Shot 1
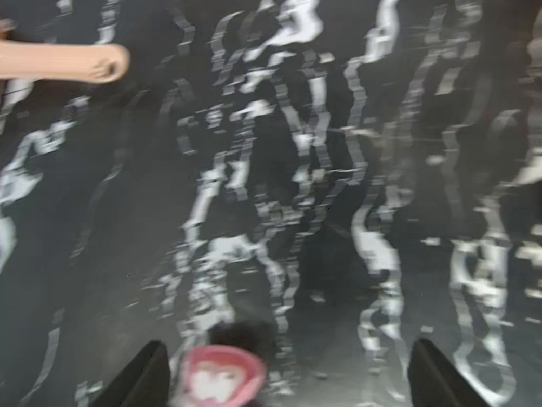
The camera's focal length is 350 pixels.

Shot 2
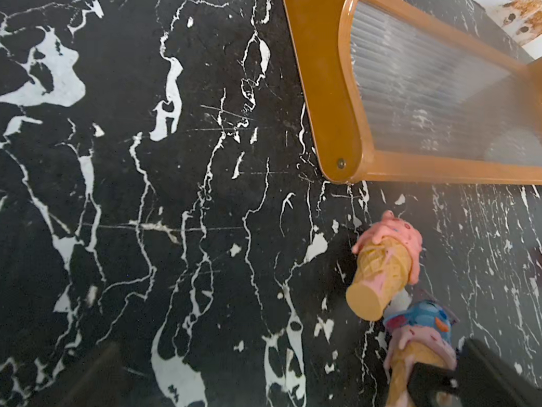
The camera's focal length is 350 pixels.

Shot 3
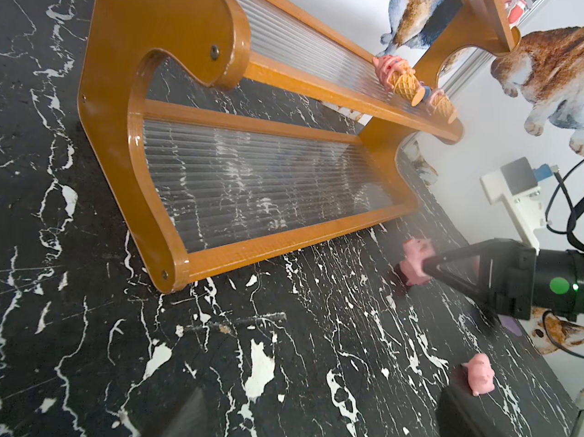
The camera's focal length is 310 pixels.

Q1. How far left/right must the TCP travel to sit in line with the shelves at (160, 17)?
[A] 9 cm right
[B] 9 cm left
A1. [B]

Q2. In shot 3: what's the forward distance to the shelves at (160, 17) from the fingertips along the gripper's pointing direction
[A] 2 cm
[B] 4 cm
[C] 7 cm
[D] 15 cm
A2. [D]

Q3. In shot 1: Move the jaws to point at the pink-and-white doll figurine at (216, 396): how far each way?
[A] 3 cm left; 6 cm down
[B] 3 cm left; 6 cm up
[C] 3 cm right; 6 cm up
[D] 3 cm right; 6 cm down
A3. [A]

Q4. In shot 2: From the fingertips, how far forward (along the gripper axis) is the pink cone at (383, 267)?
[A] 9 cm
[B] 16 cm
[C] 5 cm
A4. [A]

